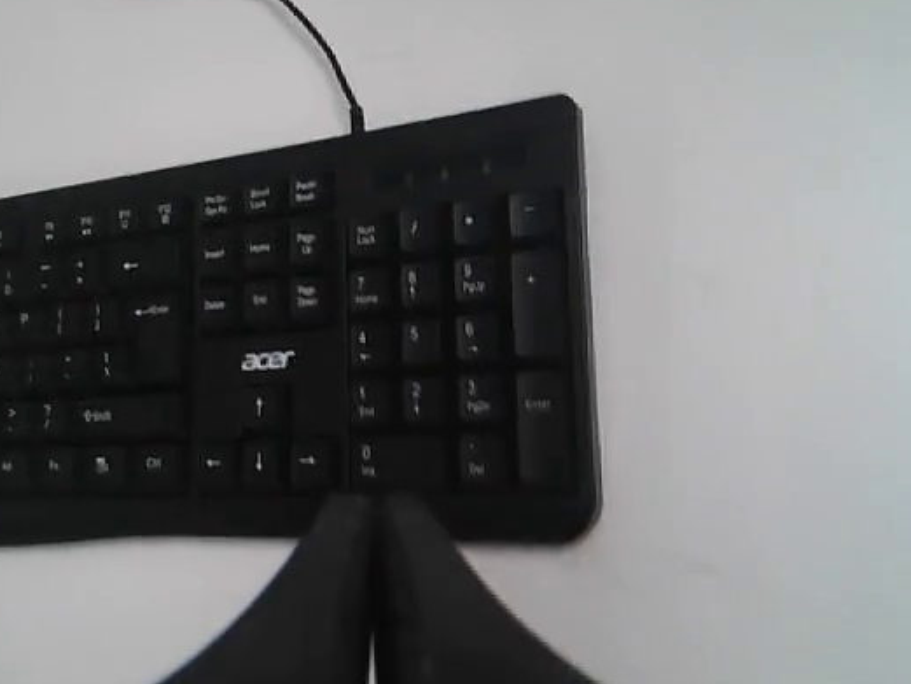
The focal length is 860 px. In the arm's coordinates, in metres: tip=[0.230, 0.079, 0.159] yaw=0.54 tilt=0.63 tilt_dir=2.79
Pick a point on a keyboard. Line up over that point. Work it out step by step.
Keyboard: pixel (193, 350)
Where the gripper would land: (575, 532)
Offset right in the picture ≈ -0.142 m
Offset up in the picture ≈ 0.062 m
Picture right, in the arm's axes = (cos(yaw), sin(yaw)) = (cos(0.54), sin(0.54)) = (0.858, 0.514)
Picture up, in the arm's axes = (-sin(yaw), cos(yaw)) = (-0.514, 0.858)
Move = offset right · picture right + offset up · picture up = -0.142 · (0.858, 0.514) + 0.062 · (-0.514, 0.858) = (-0.154, -0.020) m
Target = tip + move = (0.230, 0.079) + (-0.154, -0.020) = (0.076, 0.059) m
Length of the move = √((-0.154)² + (-0.020)²) = 0.155 m
Lined up already (within 0.02 m)? 0.155 ≥ 0.02, so no
